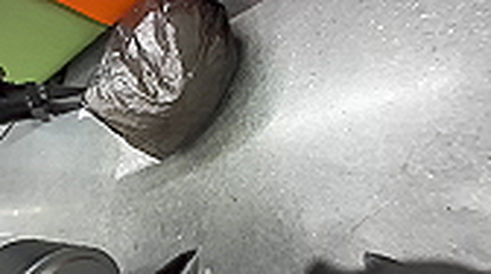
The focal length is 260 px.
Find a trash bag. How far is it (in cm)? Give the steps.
Position in the image: (156, 91)
Endpoints: (108, 41), (221, 97)
Size in the image = √((221 - 108)² + (97 - 41)²) = 126 px
Physical size ≈ 24.1 cm
Distance from the camera = focal length · physical size / size in the image = 260 · 24.1 / 126 = 49.7 cm
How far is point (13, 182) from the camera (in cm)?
137.9
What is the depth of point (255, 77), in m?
0.586
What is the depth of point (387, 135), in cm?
42.3
